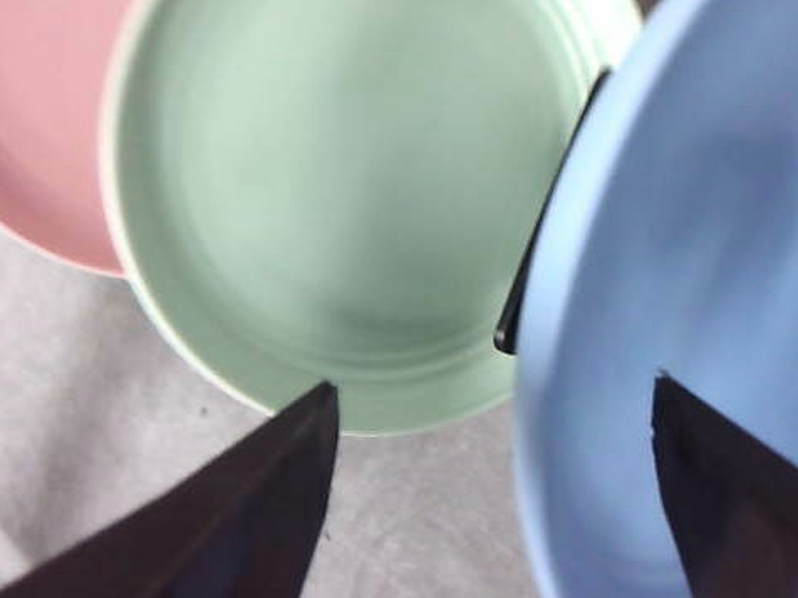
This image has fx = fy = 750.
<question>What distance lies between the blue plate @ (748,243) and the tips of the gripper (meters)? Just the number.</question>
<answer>0.093</answer>
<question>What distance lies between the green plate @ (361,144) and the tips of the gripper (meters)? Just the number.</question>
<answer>0.157</answer>
